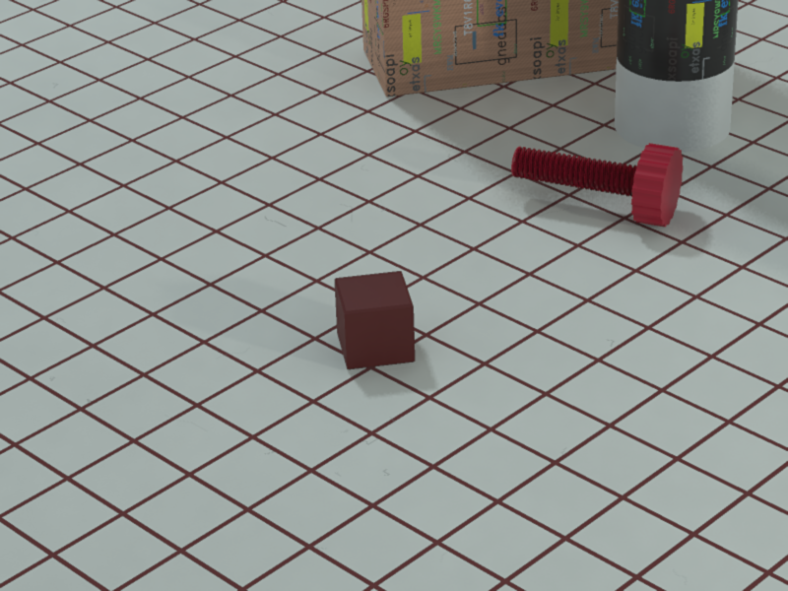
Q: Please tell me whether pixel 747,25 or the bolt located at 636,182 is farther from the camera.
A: pixel 747,25
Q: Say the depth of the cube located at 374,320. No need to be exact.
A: ~91 cm
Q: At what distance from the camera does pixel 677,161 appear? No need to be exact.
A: ~102 cm
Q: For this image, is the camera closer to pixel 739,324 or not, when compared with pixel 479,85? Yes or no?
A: yes
